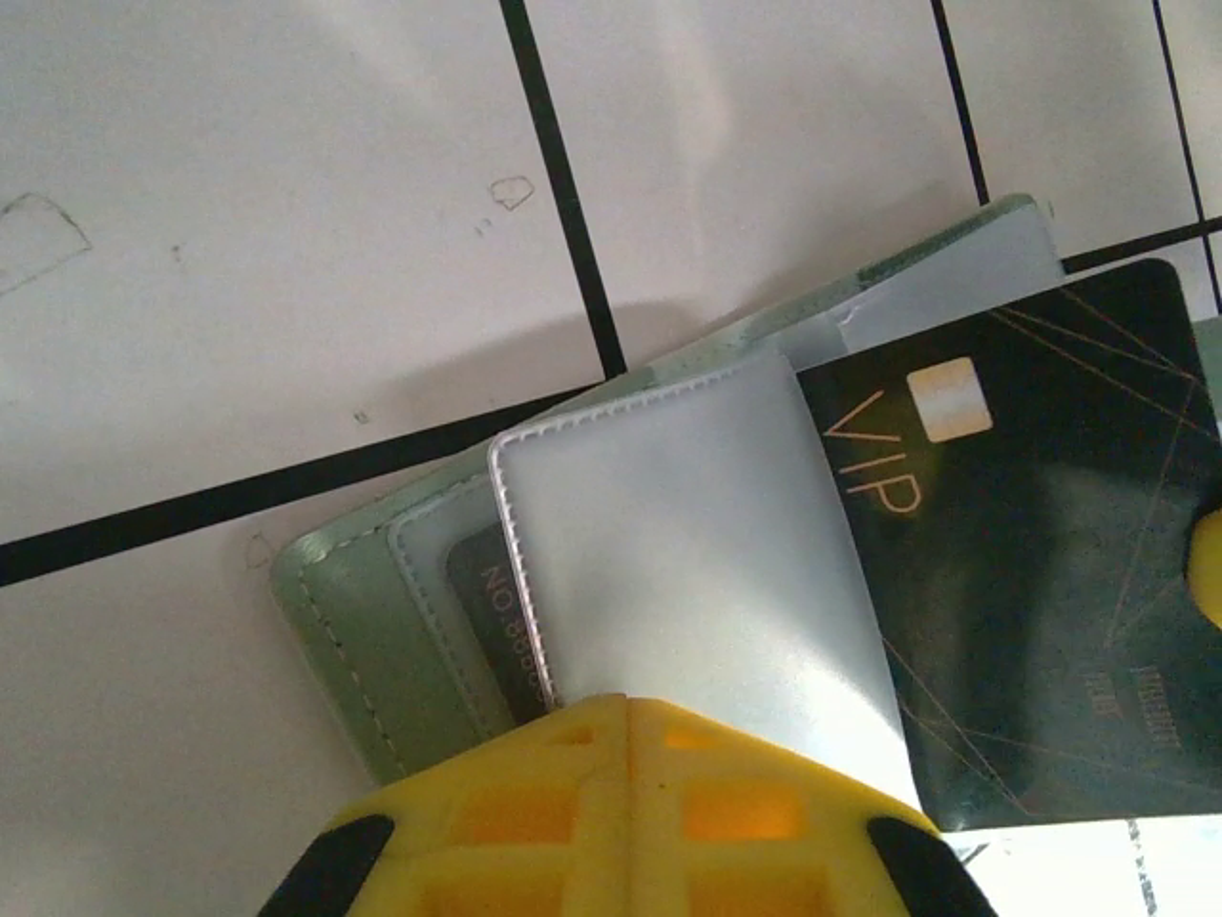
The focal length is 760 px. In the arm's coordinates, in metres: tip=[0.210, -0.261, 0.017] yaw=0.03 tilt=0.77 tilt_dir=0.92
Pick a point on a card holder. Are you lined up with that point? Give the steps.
Card holder: pixel (354, 612)
Going straight down, the gripper lands at: (581, 722)
Gap right in the picture ≈ -0.032 m
Gap up in the picture ≈ 0.016 m
Picture right, in the arm's axes = (cos(yaw), sin(yaw)) = (cos(0.03), sin(0.03)) = (1.000, 0.030)
Picture up, in the arm's axes = (-sin(yaw), cos(yaw)) = (-0.030, 1.000)
Move = gap right × picture right + gap up × picture up = -0.032 × (1.000, 0.030) + 0.016 × (-0.030, 1.000) = (-0.032, 0.015) m
Target = tip + move = (0.210, -0.261) + (-0.032, 0.015) = (0.178, -0.246) m
Distance to move = √((-0.032)² + 0.015²) = 0.035 m
Lined up (within 0.02 m)? 0.035 ≥ 0.02, so no
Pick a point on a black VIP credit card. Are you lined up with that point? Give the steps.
Black VIP credit card: pixel (1012, 554)
Going straight down, the gripper lands at: (581, 722)
Gap right in the picture ≈ 0.050 m
Gap up in the picture ≈ 0.023 m
Picture right, in the arm's axes = (cos(yaw), sin(yaw)) = (cos(0.03), sin(0.03)) = (1.000, 0.030)
Picture up, in the arm's axes = (-sin(yaw), cos(yaw)) = (-0.030, 1.000)
Move = gap right × picture right + gap up × picture up = 0.050 × (1.000, 0.030) + 0.023 × (-0.030, 1.000) = (0.049, 0.025) m
Target = tip + move = (0.210, -0.261) + (0.049, 0.025) = (0.259, -0.236) m
Distance to move = √(0.049² + 0.025²) = 0.055 m
Lined up (within 0.02 m)? 0.055 ≥ 0.02, so no
